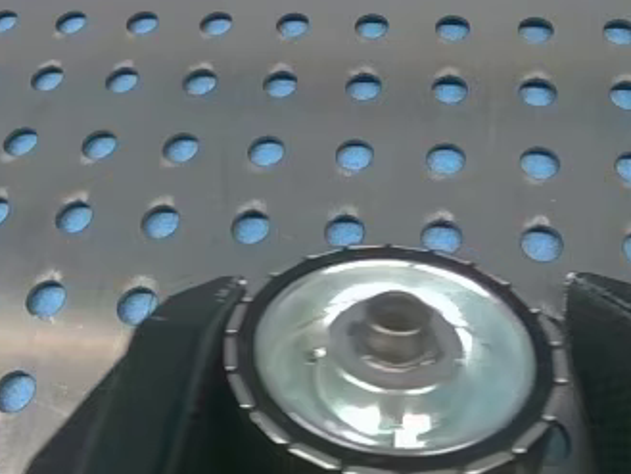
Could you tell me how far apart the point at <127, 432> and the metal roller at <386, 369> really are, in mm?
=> 28 millimeters
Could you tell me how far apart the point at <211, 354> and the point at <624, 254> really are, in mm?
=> 73 millimeters
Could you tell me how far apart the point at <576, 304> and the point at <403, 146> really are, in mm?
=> 46 millimeters
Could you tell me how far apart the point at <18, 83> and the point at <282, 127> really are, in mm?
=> 57 millimeters
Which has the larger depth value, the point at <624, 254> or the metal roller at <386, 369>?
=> the point at <624, 254>
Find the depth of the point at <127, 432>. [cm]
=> 7.0 centimeters
